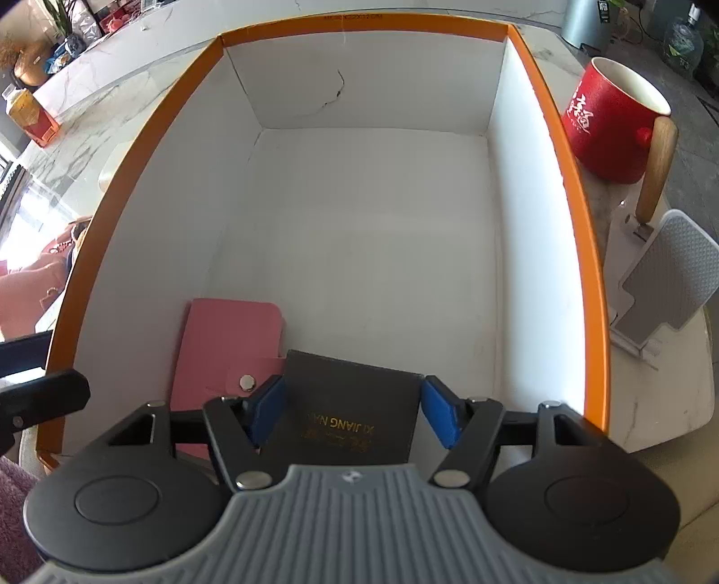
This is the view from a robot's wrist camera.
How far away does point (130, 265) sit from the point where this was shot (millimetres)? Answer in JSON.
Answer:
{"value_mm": 150}
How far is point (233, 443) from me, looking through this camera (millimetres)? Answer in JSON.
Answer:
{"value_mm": 70}
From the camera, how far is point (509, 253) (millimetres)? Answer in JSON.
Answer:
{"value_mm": 192}
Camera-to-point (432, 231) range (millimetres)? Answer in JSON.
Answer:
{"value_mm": 222}
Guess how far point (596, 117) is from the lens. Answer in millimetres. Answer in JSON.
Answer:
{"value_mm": 179}
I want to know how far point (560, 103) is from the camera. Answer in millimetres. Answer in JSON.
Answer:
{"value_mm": 261}
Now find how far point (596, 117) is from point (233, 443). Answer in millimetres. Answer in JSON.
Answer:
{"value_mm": 295}
